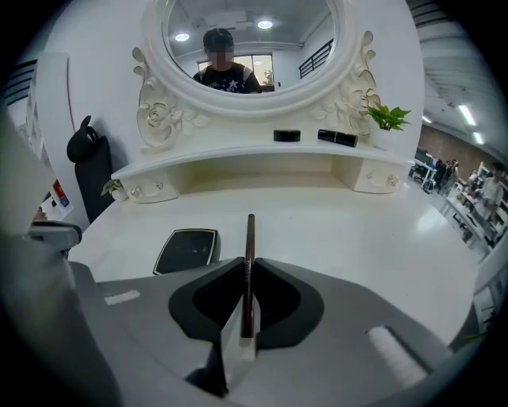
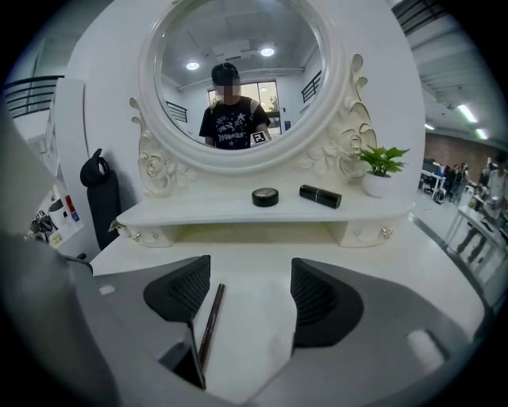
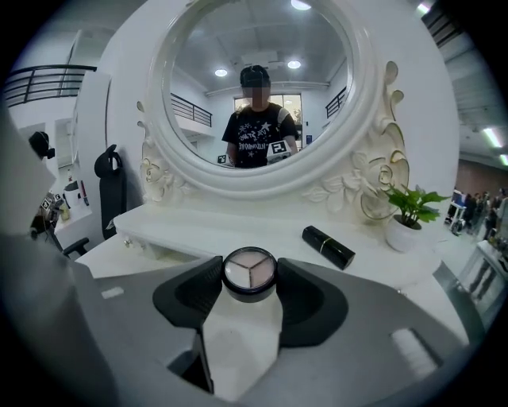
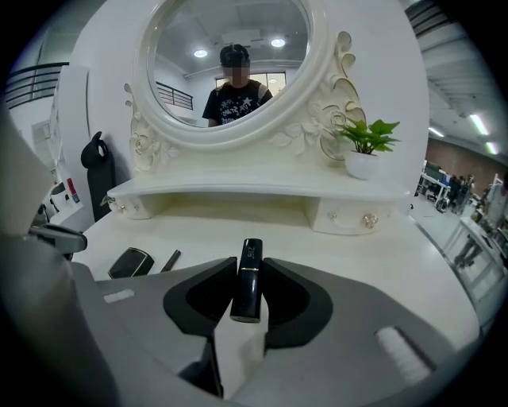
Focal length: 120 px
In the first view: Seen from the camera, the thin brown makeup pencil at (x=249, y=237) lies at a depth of 13.8 cm.
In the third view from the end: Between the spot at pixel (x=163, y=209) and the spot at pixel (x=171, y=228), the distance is 5.0 cm.
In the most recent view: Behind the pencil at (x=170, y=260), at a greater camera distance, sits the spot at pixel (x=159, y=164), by 14.9 cm.
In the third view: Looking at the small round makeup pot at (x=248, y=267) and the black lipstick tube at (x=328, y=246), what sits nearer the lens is the small round makeup pot.
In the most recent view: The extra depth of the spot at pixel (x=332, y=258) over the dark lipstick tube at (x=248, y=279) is 5.2 cm.
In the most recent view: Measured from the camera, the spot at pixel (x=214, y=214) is 26.7 cm away.
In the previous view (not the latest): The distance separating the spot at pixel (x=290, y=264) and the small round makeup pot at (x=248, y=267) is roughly 3.5 cm.
